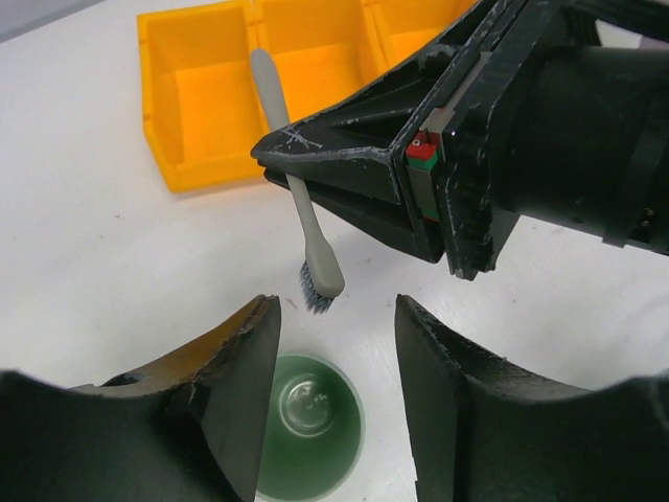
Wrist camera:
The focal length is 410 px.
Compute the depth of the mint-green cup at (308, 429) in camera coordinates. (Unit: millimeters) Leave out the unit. 363
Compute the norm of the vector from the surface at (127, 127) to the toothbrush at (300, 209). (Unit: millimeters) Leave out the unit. 411
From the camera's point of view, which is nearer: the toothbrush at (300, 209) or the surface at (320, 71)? toothbrush at (300, 209)
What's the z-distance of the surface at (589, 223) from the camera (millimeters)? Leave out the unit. 123
